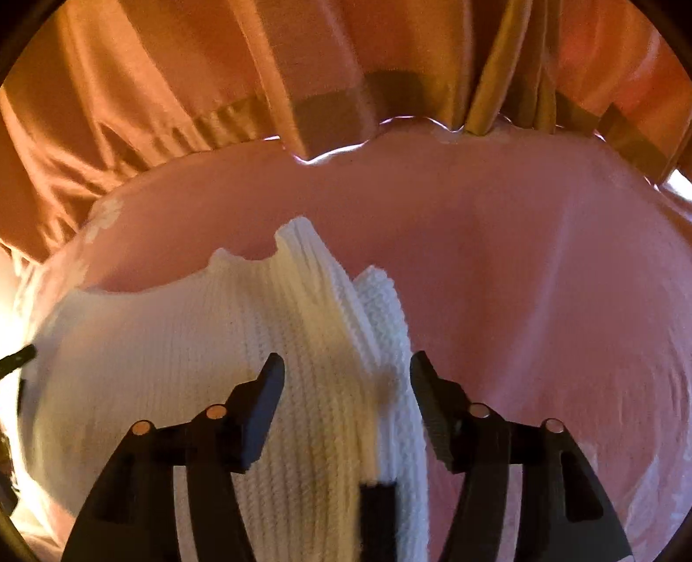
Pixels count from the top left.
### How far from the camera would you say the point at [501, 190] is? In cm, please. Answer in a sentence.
The range from the camera to the point at [501, 190] is 22.4 cm.

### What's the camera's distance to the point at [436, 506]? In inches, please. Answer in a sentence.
The range from the camera to the point at [436, 506] is 4.0 in.

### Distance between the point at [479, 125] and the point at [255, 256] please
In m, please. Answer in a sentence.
The actual distance between the point at [479, 125] and the point at [255, 256] is close to 0.300 m.

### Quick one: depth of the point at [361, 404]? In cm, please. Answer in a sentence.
The range from the camera to the point at [361, 404] is 11.4 cm.

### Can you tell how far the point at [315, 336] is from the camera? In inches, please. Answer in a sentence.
Looking through the camera, the point at [315, 336] is about 5.4 in away.

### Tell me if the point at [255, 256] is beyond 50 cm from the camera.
No.

